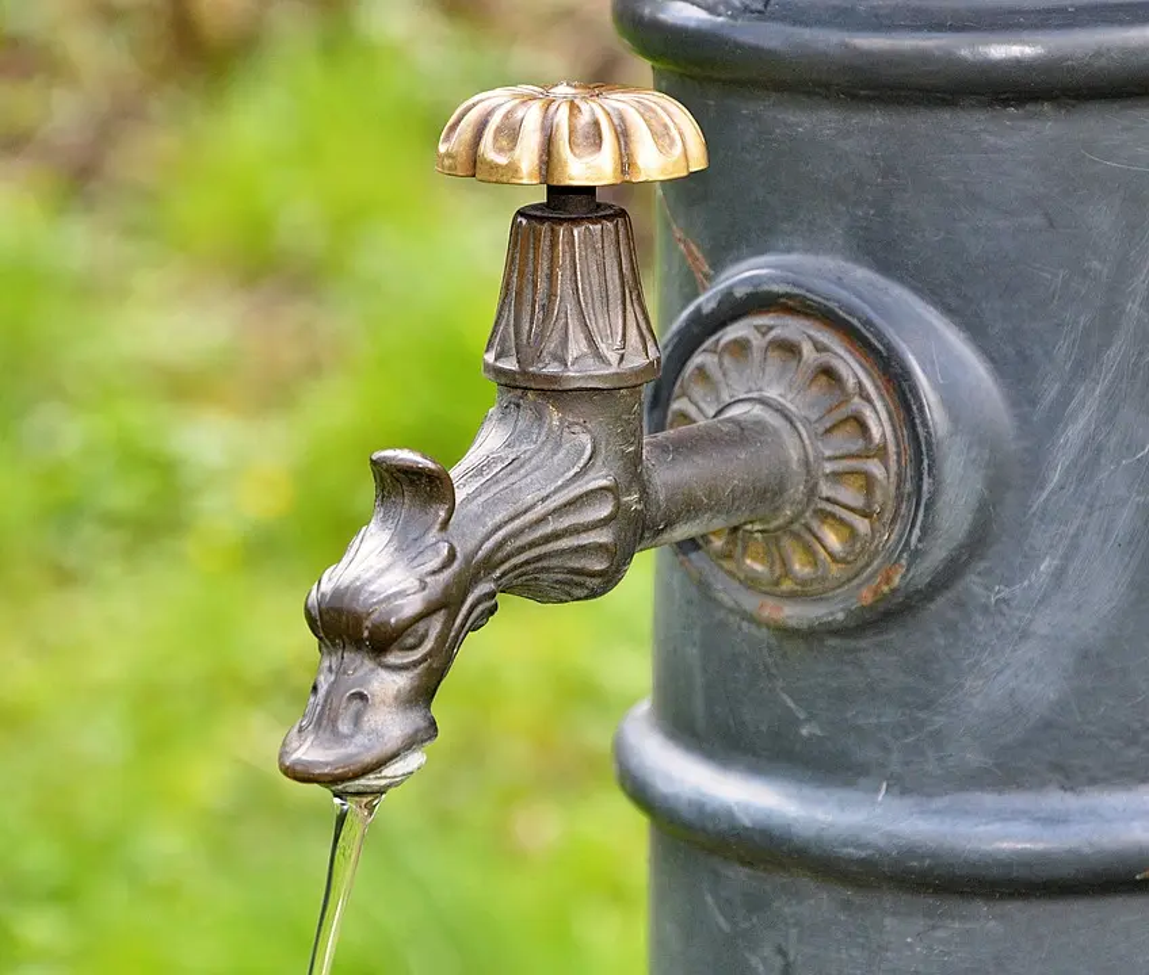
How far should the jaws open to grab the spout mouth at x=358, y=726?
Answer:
3.2 cm
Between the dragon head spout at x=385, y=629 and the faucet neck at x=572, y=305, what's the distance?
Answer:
9.5 cm
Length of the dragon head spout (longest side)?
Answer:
7.6 cm
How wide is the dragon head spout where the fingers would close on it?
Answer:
3.6 cm
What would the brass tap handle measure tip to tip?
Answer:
6.0 cm
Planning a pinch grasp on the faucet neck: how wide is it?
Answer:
4.2 cm
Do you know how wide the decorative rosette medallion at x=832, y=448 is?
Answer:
7.5 cm
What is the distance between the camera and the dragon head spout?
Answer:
70.9 cm
